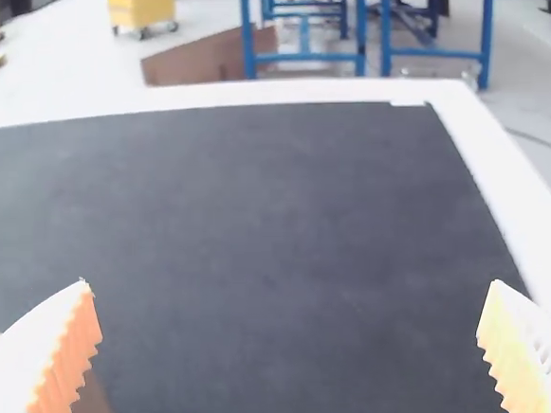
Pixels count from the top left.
Relative to the camera, point x=86, y=39 sits at a depth of 486.4cm.
Weighing point x=117, y=400 against point x=86, y=174 for camera distance, the nearer is point x=117, y=400.
Between point x=127, y=335 and point x=166, y=170, the nearer to the camera turns out to be point x=127, y=335.
Seen from the camera, point x=262, y=348 lies at a depth of 45.2cm.
